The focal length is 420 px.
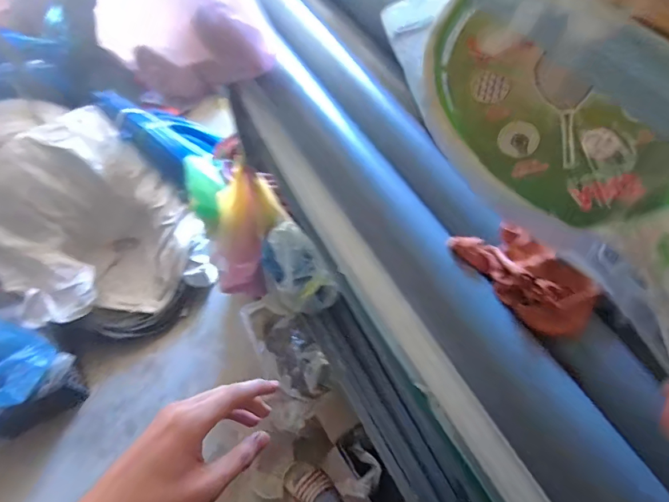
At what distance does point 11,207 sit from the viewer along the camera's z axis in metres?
1.53

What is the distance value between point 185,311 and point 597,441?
1529 millimetres

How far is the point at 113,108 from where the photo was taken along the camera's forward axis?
5.898 ft

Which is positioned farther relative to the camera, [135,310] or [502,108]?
[135,310]

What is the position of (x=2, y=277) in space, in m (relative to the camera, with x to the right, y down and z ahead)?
(-1.208, 0.097, 1.539)

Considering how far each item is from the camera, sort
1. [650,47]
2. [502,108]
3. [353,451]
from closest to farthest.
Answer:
[650,47] < [502,108] < [353,451]

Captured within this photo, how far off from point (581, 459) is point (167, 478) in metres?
0.37

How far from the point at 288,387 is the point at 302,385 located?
4.5 centimetres

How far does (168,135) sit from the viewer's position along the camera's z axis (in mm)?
1706

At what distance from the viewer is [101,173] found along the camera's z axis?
1599 millimetres

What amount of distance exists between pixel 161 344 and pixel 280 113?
1276mm

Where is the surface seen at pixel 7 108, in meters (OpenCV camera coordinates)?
(-1.219, -0.529, 1.576)

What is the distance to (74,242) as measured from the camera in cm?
164.8

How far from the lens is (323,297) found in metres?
1.01

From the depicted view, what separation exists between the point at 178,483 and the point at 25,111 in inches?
67.19

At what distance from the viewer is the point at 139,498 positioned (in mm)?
318

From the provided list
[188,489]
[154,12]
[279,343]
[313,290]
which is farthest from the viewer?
[279,343]

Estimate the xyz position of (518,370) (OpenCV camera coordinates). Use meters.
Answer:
(0.192, 0.125, 0.441)

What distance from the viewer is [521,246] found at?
0.48 metres

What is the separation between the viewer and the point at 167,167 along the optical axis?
1.65m

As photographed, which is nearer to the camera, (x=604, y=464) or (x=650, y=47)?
(x=650, y=47)

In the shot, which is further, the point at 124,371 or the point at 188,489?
the point at 124,371

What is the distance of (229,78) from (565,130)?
1.640ft
